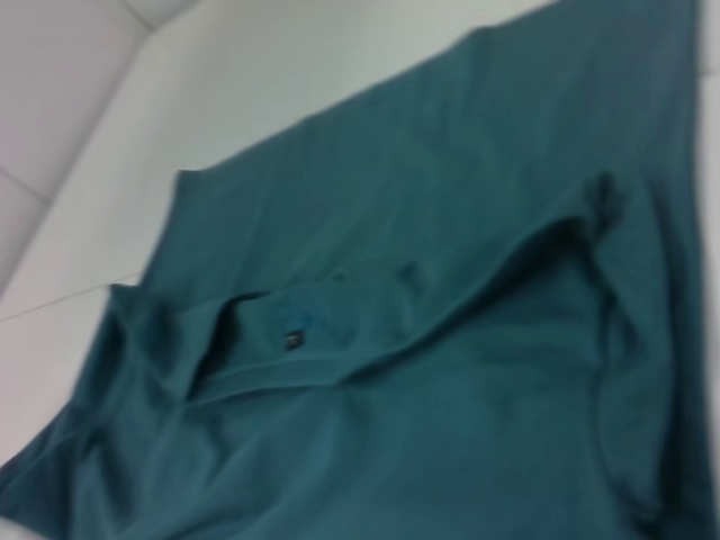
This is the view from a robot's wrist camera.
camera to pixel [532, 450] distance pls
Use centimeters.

31.2 centimeters

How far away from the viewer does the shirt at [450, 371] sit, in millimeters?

370 millimeters

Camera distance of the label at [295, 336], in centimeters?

47.5 centimeters

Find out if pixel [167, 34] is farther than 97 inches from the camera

No

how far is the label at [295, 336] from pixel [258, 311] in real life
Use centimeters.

4.1 centimeters

